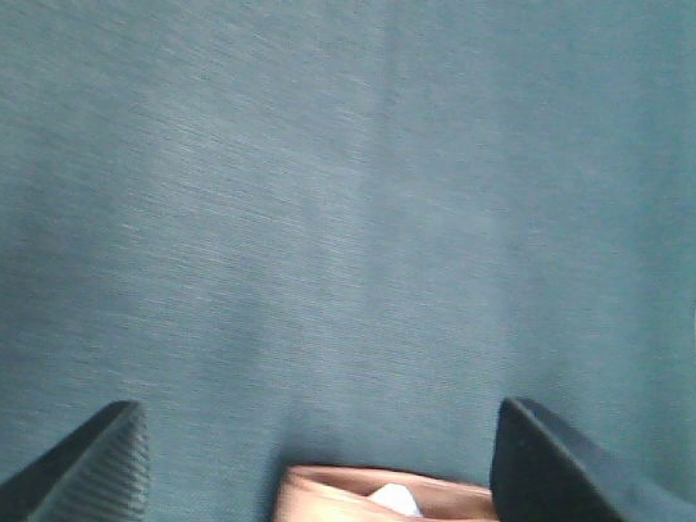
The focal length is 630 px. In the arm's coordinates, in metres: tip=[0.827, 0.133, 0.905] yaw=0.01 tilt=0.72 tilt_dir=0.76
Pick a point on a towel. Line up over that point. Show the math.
Towel: at (396, 499)
Spot straight below the gripper: (88, 389)
Offset right in the image ≈ 0.143 m
Offset up in the image ≈ -0.055 m
Image right, in the arm's axes = (cos(yaw), sin(yaw)) = (cos(0.01), sin(0.01)) = (1.000, 0.010)
Image up, in the arm's axes = (-sin(yaw), cos(yaw)) = (-0.010, 1.000)
Move = offset right × image right + offset up × image up = 0.143 × (1.000, 0.010) + (-0.055) × (-0.010, 1.000) = (0.144, -0.054) m
New position = tip + move = (0.827, 0.133) + (0.144, -0.054) = (0.971, 0.079) m
Distance to move = √(0.144² + (-0.054)²) = 0.154 m
Lined up before moving (within 0.02 m)? 0.154 ≥ 0.02, so no
